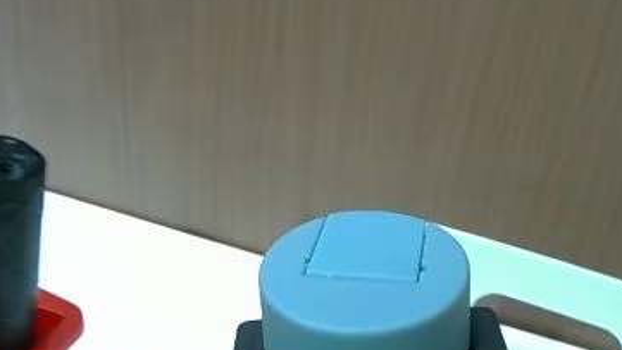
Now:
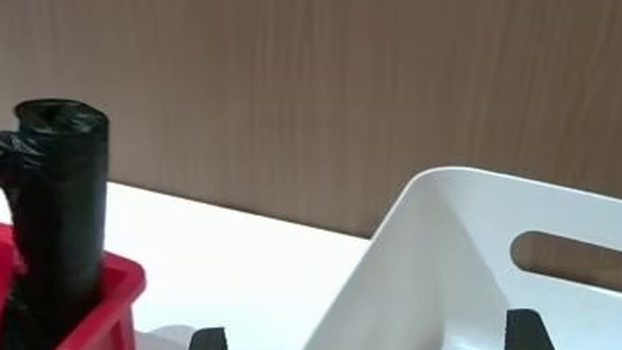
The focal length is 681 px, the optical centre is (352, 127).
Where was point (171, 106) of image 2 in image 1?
[133, 124]
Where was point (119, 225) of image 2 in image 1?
[73, 245]
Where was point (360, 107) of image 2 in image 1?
[329, 142]
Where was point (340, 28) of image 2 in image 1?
[311, 60]
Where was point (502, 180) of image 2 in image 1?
[466, 240]
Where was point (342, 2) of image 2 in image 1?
[314, 34]
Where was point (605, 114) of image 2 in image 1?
[581, 170]
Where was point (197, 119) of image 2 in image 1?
[160, 140]
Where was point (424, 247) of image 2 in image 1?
hidden
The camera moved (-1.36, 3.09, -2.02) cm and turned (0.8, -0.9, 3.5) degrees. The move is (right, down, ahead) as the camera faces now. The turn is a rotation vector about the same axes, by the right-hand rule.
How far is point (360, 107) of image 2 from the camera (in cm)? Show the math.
Same point in image 1: (329, 142)
Lens distortion: small
Corrected for the turn = (329, 142) rotated by (-0.8, 0.9, -3.5) degrees = (341, 153)
Shift in y = 153 - 107 = 46 px
Pixels from centre = 153 - 127 = 26 px
Depth = (focal length * move down - pixels from centre * move ahead) / shift = (681 * 3.09 - 26 * (-2.02)) / 46 = (2104.29 - (-52.52)) / 46 = 2156.81 / 46 = 46.9 cm
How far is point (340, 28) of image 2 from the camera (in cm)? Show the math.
Same point in image 1: (311, 60)
Lens distortion: small
Corrected for the turn = (311, 60) rotated by (-0.8, 0.9, -3.5) degrees = (318, 72)
Shift in y = 72 - 28 = 44 px
Pixels from centre = 72 - 127 = -55 px
Depth = (focal length * move down - pixels from centre * move ahead) / shift = (681 * 3.09 - (-55) * (-2.02)) / 44 = (2104.29 - 111.1) / 44 = 1993.19 / 44 = 45.3 cm
